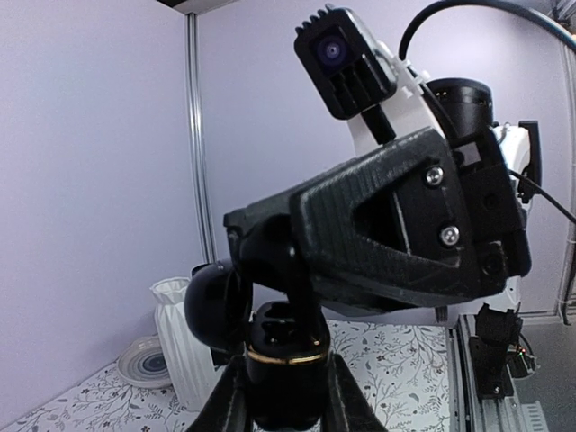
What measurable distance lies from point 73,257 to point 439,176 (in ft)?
2.21

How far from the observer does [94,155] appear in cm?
58.6

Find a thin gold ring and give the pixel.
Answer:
(302, 359)

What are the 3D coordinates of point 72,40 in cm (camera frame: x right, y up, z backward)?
(-47.2, 38.0, -49.4)

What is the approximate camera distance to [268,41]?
754 millimetres

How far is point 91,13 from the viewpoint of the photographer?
0.52m

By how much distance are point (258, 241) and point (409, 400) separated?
0.53 m

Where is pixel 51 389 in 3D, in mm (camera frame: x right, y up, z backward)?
(-483, -367, -432)

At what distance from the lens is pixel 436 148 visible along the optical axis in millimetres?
97

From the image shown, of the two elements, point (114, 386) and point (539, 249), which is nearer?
point (114, 386)

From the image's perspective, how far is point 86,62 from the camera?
0.54 m

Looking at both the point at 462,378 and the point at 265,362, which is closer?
the point at 265,362

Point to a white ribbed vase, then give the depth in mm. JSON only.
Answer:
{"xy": [185, 360], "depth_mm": 434}

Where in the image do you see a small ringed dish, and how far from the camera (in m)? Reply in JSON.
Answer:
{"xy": [147, 362], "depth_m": 0.584}

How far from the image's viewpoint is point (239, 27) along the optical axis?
0.78 m

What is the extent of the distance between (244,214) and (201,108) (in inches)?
35.43

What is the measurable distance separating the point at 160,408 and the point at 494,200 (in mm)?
598

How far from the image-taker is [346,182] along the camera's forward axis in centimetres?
6.8

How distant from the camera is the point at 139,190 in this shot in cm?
71.0

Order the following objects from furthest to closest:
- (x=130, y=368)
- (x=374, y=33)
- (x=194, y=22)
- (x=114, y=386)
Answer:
(x=194, y=22) → (x=374, y=33) → (x=130, y=368) → (x=114, y=386)
